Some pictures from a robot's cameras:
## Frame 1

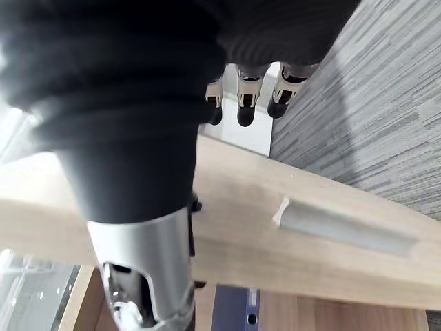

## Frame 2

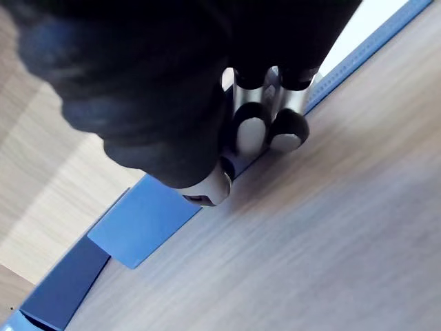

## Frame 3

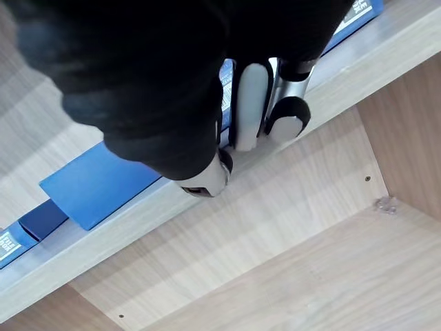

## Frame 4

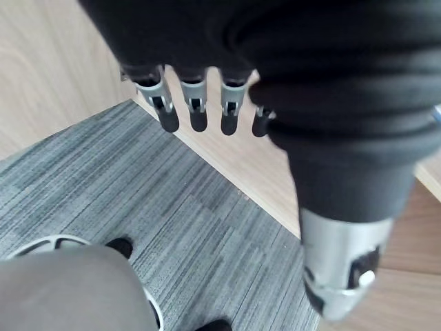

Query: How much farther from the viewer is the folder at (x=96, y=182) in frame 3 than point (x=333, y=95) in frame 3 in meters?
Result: The folder at (x=96, y=182) in frame 3 is 0.022m farther back.
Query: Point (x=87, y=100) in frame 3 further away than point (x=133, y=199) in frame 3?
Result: No
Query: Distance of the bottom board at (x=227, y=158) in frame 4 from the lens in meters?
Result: That's 0.637m.
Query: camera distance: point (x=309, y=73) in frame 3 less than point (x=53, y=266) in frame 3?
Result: Yes
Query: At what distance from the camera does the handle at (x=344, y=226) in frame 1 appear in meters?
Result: The camera is 0.152m from the handle at (x=344, y=226) in frame 1.
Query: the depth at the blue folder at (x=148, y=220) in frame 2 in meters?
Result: Close to 0.156m.
